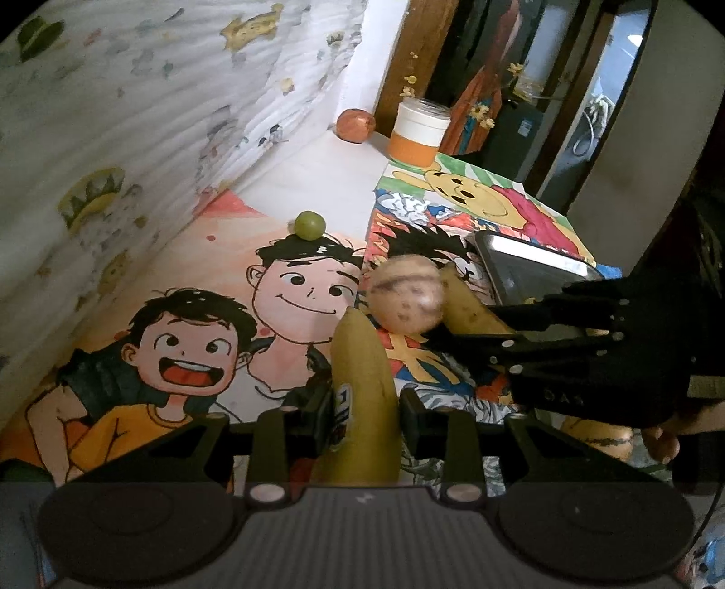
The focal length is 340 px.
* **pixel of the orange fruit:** (593, 436)
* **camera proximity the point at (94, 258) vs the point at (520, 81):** the point at (94, 258)
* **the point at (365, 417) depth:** 13.0 cm
